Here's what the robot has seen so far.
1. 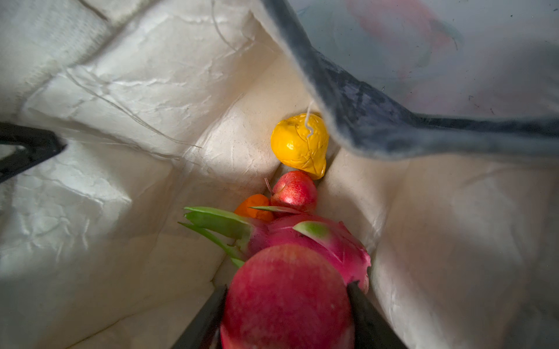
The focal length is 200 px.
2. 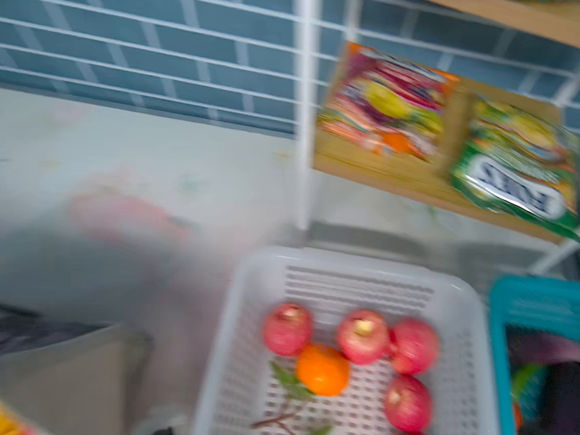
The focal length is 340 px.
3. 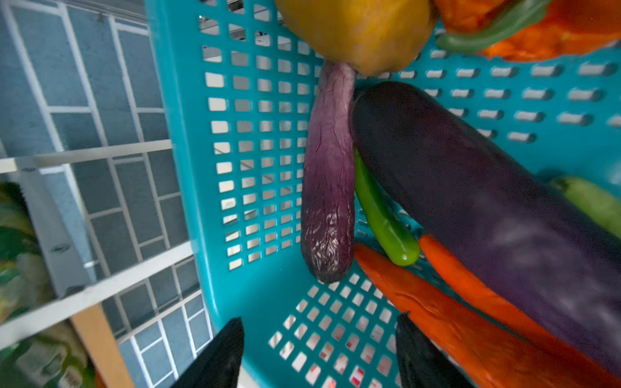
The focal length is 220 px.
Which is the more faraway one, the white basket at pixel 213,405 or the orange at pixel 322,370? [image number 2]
The orange.
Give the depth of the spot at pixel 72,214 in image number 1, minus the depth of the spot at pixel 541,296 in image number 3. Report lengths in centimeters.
6.1 centimetres.
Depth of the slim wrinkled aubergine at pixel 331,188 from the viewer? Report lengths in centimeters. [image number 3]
Roughly 14.2 centimetres.
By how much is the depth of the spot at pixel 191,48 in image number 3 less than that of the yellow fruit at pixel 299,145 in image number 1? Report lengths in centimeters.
10.8 centimetres.
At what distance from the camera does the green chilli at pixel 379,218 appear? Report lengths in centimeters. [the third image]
Roughly 15.0 centimetres.
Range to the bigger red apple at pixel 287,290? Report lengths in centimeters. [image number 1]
Roughly 6.8 centimetres.
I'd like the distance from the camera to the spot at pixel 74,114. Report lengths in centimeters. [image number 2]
Roughly 61.0 centimetres.
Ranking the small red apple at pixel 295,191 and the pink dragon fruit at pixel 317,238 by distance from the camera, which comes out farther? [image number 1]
The small red apple.
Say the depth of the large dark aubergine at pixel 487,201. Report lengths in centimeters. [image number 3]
Roughly 8.5 centimetres.
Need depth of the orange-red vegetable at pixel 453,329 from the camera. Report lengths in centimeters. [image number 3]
Roughly 11.7 centimetres.
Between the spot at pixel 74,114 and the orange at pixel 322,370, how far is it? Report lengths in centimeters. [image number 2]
Roughly 54.2 centimetres.
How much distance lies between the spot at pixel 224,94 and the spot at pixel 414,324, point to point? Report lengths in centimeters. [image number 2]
Roughly 45.0 centimetres.
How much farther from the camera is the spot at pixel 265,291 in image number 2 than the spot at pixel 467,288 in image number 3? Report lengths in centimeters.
26.8 centimetres.
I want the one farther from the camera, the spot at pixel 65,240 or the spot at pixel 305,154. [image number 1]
The spot at pixel 305,154.
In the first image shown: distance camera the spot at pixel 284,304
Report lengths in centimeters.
Roughly 6.5 centimetres.
